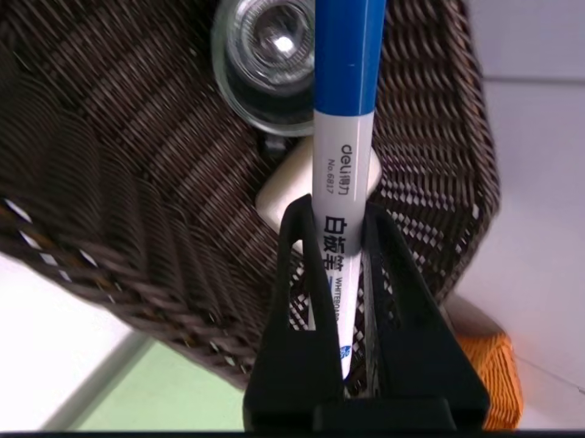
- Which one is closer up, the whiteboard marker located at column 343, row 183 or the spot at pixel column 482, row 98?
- The whiteboard marker located at column 343, row 183 is the nearer one.
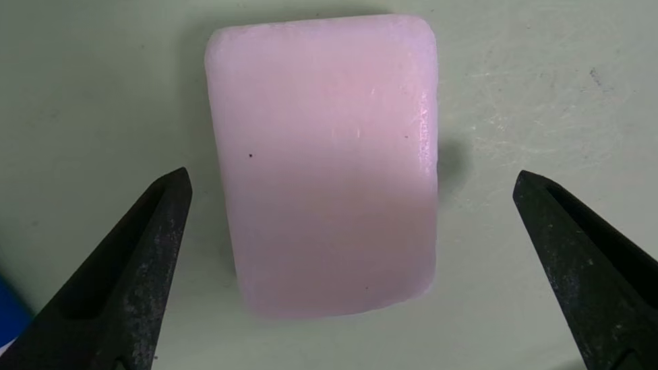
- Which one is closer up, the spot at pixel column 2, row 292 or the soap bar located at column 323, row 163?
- The soap bar located at column 323, row 163 is the nearer one.
